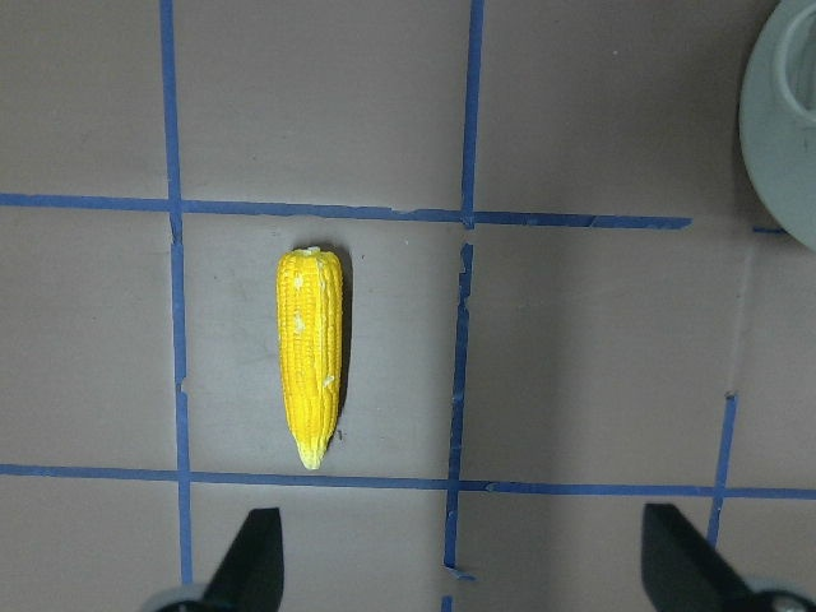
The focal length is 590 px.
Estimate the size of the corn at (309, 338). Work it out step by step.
Actual size ~ 18.2 cm
Edge pixels: (309, 249), (309, 468)
Size in pixels = 468 - 249 = 219 px
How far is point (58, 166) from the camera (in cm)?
46.9
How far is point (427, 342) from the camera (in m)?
0.502
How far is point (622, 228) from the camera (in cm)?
48.4
